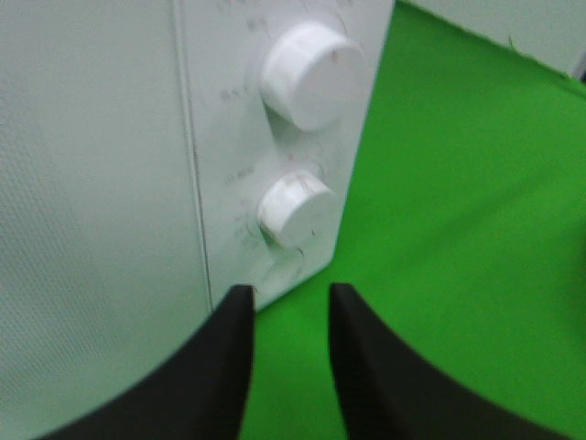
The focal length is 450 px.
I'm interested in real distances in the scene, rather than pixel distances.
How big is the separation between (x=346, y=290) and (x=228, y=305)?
30mm

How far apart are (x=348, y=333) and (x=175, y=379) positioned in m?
0.036

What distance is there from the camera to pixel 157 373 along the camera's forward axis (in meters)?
0.077

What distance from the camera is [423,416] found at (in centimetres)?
6.3

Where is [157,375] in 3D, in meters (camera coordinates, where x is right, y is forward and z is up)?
(-0.022, 0.077, -0.029)

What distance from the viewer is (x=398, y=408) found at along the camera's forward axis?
2.58 inches

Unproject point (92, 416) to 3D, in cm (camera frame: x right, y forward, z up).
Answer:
(-2.8, 6.4, -3.0)

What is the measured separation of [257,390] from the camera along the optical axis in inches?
10.47

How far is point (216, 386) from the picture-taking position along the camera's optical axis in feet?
0.239

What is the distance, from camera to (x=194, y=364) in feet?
0.262

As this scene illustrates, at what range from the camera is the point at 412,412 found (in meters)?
0.065

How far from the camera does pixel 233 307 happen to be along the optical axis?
0.334ft

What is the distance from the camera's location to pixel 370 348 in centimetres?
8.5

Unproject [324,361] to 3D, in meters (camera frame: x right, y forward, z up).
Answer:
(0.020, 0.277, -0.099)
